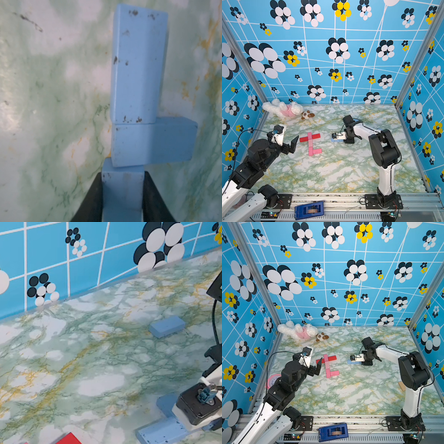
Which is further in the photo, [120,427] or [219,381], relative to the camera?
[120,427]

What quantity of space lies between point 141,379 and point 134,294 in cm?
25.8

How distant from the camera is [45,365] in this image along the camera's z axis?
0.534 metres

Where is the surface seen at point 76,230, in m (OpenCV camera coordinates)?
(-0.081, -0.220, 0.674)

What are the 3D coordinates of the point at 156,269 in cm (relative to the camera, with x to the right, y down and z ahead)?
(10.3, -15.4, 84.0)

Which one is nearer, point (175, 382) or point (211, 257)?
point (175, 382)

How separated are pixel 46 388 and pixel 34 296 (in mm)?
278

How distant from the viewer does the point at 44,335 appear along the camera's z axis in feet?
1.970

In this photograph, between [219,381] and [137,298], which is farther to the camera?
[137,298]

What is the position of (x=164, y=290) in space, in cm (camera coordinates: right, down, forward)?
(11.1, -9.1, 75.5)

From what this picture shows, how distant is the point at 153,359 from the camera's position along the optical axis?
22.66 inches

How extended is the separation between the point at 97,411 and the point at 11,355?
0.656 ft

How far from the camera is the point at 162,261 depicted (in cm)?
89.9

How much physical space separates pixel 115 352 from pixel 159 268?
34.2 cm

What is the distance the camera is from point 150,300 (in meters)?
0.719

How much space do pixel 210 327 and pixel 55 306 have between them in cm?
31.1

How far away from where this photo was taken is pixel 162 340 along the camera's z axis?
2.028 ft

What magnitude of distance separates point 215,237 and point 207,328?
0.415m

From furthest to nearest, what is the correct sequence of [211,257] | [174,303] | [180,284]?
[211,257] → [180,284] → [174,303]

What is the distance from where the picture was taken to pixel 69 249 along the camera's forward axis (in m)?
0.686

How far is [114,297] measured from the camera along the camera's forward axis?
2.358 ft

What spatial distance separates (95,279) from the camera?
2.575ft

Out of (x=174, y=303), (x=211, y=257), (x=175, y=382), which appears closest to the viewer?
(x=175, y=382)
